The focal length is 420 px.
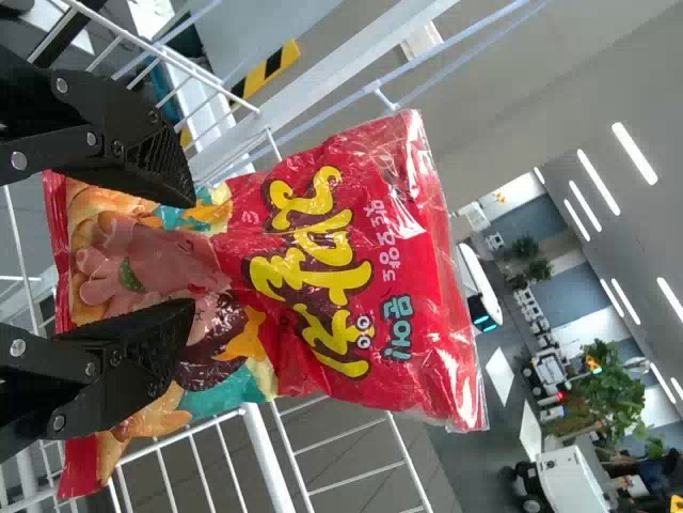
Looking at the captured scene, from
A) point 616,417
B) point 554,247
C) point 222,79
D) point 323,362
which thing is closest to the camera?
point 323,362

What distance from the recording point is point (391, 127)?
0.801 ft

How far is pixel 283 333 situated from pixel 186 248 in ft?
0.21

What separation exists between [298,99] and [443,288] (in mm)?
170

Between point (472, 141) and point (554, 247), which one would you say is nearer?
point (472, 141)

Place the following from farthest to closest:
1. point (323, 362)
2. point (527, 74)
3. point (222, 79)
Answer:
point (222, 79)
point (527, 74)
point (323, 362)

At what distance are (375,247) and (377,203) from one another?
0.03m

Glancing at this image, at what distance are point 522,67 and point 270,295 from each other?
1.27m

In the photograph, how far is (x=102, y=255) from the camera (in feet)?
0.64

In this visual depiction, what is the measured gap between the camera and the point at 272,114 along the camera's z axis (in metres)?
0.30

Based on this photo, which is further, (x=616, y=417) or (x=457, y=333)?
(x=616, y=417)

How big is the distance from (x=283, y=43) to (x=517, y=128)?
91.8cm

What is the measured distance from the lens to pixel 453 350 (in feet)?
0.67

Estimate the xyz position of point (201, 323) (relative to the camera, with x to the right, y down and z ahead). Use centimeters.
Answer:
(-6.6, 3.4, 19.9)

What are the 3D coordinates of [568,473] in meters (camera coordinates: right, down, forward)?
(2.068, 2.015, 3.772)

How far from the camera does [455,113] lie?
1268 mm

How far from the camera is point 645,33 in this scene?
110.9 cm

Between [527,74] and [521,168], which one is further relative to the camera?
[521,168]

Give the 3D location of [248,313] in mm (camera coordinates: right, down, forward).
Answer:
(-46, 31, 210)

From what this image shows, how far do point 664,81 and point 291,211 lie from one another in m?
1.83

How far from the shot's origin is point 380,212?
20.7 centimetres

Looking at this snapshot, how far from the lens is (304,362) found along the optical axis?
0.21 metres

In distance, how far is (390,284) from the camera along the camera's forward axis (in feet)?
0.64
